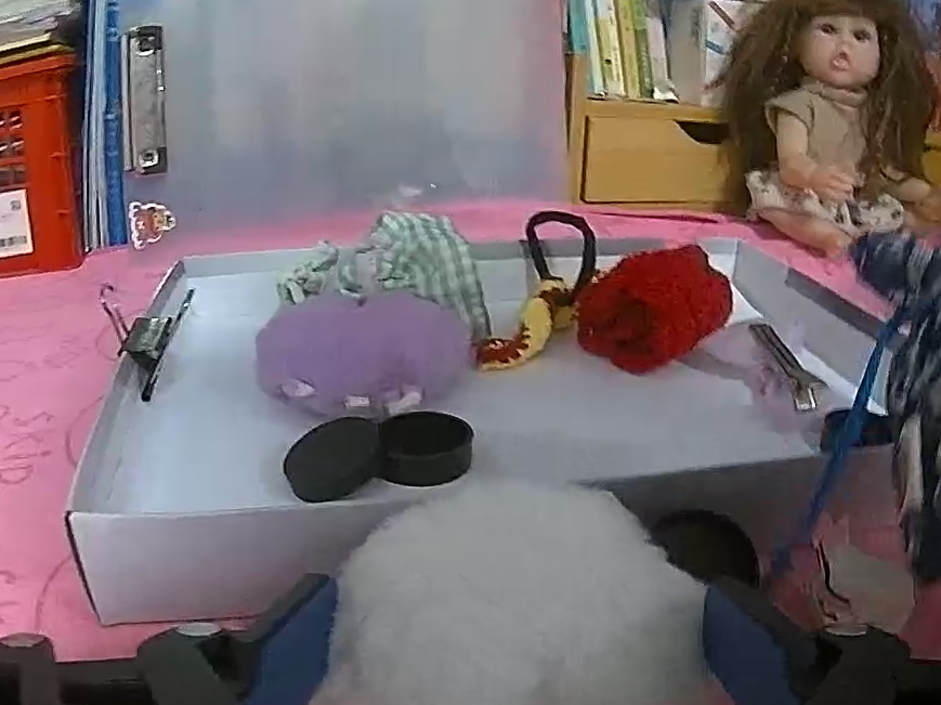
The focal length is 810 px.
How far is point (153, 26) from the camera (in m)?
0.44
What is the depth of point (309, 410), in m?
0.29
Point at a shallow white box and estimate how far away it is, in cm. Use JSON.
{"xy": [184, 516], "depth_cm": 17.8}
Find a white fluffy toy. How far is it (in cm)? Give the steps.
Location: (515, 638)
Edges: (331, 644), (701, 644)
Size in the image = 701 - 331 = 370 px
Real size ≈ 6.5 cm
Distance from the camera = focal length × real size / size in the image = 810 × 6.5 / 370 = 14.2 cm
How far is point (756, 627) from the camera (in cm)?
11.5
